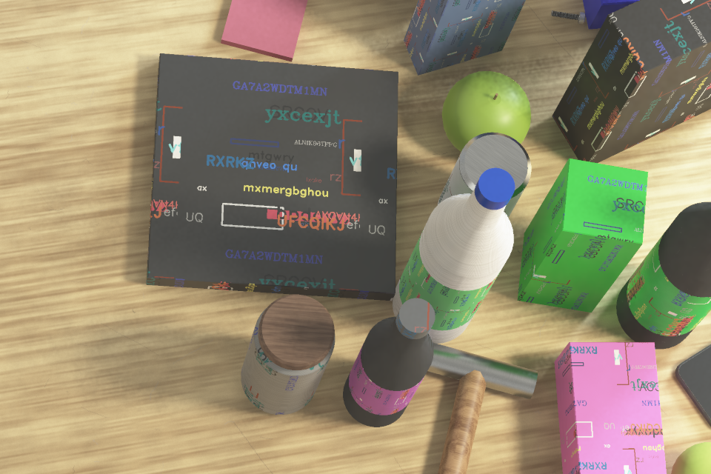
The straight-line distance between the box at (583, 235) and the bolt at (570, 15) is 0.3m.
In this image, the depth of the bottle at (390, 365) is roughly 1.9m.
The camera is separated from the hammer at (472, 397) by 2.0m.
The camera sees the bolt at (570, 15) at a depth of 2.2m.
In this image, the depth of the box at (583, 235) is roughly 1.9m.
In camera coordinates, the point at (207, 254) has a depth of 2.1m.
